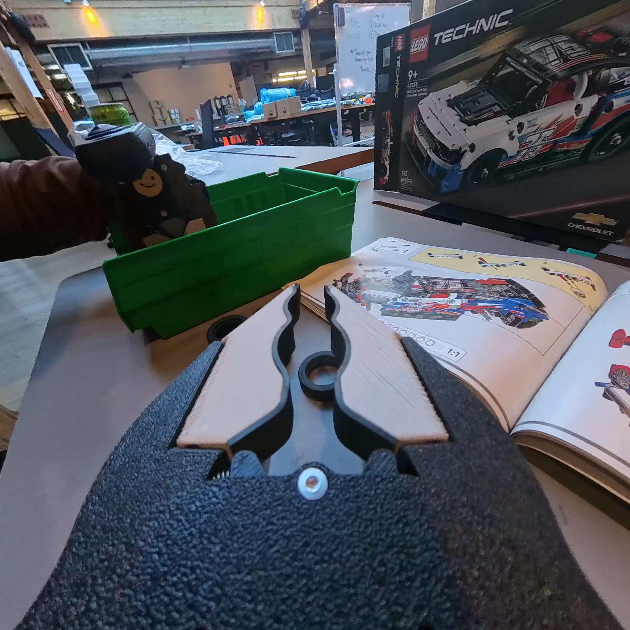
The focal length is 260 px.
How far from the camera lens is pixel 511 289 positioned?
0.232 meters

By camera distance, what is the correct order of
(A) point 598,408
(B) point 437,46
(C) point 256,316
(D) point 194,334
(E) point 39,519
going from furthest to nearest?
(B) point 437,46 > (D) point 194,334 > (E) point 39,519 > (A) point 598,408 > (C) point 256,316

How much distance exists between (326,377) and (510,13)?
49.8 cm

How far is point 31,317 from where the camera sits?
1.854m

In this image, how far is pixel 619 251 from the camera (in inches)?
12.26

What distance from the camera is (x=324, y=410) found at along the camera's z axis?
7.91 inches

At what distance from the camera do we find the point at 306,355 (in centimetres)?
24.7

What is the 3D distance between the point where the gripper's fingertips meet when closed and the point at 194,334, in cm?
19.7

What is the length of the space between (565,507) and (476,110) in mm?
503

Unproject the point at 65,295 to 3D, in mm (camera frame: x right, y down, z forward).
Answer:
(-389, -30, 412)

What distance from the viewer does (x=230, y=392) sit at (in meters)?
0.075

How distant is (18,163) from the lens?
29.5 centimetres

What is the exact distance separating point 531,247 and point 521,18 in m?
0.275

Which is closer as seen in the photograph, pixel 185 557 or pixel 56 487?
pixel 185 557

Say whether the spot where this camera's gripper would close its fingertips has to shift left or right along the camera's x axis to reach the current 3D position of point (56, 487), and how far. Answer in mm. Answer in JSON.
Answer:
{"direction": "left", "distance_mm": 177}

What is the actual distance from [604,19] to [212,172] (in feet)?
2.446

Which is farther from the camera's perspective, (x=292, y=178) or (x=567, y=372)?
(x=292, y=178)

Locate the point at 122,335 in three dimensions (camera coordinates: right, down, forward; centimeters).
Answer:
(-22.5, 2.4, 30.9)

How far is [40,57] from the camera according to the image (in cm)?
471.0

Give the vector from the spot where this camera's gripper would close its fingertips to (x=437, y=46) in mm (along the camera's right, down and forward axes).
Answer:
(192, -405, 260)

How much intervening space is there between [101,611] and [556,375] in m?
0.230

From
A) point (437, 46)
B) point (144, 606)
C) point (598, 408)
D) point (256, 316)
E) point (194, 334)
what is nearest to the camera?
point (144, 606)

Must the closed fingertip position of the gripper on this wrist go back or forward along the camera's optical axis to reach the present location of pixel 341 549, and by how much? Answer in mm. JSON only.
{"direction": "back", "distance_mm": 109}

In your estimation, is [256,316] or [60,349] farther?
[60,349]

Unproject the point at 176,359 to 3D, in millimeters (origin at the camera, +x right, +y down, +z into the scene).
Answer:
(-140, 45, 266)

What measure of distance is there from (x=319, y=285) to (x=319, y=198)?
99mm

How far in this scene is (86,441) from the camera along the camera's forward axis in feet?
0.677
